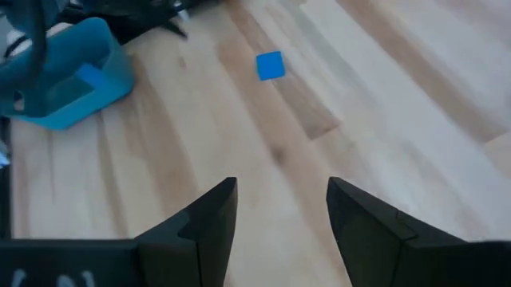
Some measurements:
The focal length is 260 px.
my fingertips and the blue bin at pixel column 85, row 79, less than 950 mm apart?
Yep

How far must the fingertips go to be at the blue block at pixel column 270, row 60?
23.7 cm

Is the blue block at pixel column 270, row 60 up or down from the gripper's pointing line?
Up

